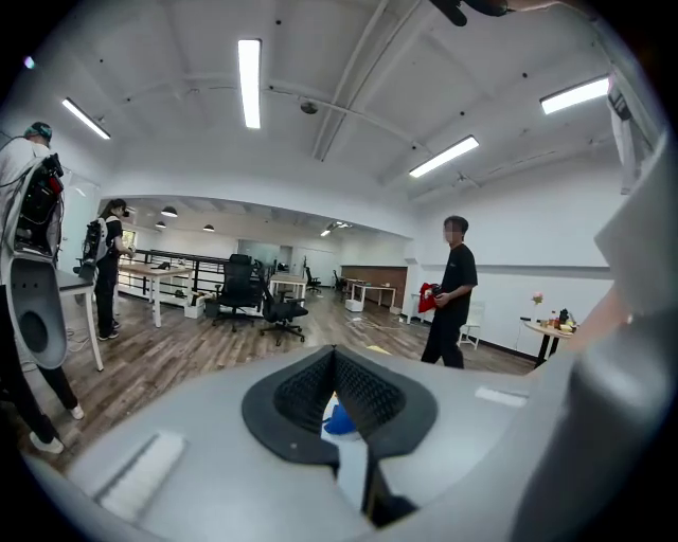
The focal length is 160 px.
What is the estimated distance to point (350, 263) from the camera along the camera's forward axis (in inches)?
268.42

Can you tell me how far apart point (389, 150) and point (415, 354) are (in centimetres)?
372.5

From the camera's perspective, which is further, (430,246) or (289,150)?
(430,246)

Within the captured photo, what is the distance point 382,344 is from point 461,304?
1.580m

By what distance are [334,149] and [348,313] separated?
387.7cm

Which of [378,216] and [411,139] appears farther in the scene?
[378,216]

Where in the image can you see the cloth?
(339, 421)

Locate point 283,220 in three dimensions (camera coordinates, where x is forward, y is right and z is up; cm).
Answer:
(553.2, -187.9, 171.9)

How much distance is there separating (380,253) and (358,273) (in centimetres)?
117.3

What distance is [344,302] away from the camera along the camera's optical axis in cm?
554.9

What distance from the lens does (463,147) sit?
154.1 centimetres

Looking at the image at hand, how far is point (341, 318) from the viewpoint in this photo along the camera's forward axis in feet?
12.007

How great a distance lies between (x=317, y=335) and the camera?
8.280 ft

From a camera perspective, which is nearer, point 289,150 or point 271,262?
point 289,150

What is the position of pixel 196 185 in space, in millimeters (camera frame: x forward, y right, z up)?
(2365, -2749, 1634)

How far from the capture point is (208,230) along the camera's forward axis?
4.778 meters

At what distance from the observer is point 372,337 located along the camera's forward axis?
8.762 ft

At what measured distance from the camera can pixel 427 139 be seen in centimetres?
215.5
